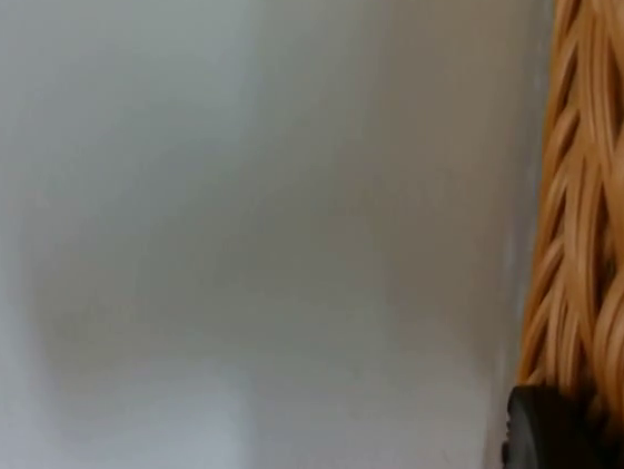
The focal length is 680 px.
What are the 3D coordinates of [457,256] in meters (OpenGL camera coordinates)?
(0.027, -0.004, -0.128)

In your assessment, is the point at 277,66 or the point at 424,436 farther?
the point at 424,436

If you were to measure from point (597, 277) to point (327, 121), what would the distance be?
4.7cm

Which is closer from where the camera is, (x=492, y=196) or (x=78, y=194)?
(x=78, y=194)

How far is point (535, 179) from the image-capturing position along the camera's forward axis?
129 mm

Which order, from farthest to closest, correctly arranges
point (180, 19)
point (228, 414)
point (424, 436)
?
point (424, 436), point (228, 414), point (180, 19)

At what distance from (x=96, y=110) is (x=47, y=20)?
0.013 meters

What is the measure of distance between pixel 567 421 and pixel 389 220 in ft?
0.140

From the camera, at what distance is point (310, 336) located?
0.391 feet

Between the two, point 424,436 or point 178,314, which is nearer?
point 178,314

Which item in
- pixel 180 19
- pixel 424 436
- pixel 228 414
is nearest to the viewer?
pixel 180 19

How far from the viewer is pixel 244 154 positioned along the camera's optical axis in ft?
0.342

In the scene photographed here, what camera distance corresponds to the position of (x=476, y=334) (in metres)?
0.135

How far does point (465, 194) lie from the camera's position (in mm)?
124

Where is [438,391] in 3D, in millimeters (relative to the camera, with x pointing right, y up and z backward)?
(25, -31, -135)

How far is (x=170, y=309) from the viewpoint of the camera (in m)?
0.107

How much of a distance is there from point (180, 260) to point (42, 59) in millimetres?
34

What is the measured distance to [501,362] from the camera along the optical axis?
0.139 metres

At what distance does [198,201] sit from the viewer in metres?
0.103

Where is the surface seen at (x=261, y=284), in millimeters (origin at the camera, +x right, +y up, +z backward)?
(-8, -8, -112)

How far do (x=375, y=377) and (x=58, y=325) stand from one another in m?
0.058

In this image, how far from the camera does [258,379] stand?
11.7cm

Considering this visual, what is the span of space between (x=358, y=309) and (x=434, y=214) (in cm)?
2.2
